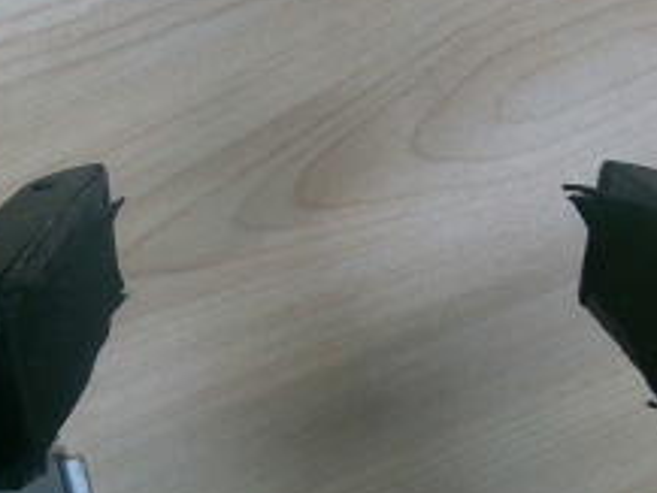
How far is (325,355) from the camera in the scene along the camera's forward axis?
6.63 inches

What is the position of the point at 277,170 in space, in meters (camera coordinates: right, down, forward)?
(-0.012, -0.018, 0.158)

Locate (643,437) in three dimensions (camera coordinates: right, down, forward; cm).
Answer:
(8.6, 5.2, 18.4)

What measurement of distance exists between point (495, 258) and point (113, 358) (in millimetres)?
99

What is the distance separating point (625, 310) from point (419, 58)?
0.083 meters

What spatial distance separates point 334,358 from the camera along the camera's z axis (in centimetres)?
16.9

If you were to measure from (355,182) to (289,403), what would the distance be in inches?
2.32

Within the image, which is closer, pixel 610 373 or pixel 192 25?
pixel 192 25

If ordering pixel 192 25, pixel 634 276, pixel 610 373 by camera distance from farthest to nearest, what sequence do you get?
pixel 610 373
pixel 192 25
pixel 634 276

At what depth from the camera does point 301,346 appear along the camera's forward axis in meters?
0.167

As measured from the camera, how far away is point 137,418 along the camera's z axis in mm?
165

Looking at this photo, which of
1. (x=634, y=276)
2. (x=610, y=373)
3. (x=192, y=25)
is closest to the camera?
(x=634, y=276)

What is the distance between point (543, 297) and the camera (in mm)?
173

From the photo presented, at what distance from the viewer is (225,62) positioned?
0.497 ft

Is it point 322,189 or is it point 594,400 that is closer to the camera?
point 322,189

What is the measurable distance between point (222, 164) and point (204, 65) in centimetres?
2.4

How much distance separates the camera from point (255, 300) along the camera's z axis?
163mm

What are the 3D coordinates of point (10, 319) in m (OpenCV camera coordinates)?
(-0.035, 0.008, 0.070)

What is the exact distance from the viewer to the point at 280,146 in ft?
0.515

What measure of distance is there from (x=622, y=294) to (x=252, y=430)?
4.03 inches

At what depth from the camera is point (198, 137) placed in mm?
154

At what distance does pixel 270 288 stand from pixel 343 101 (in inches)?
1.94
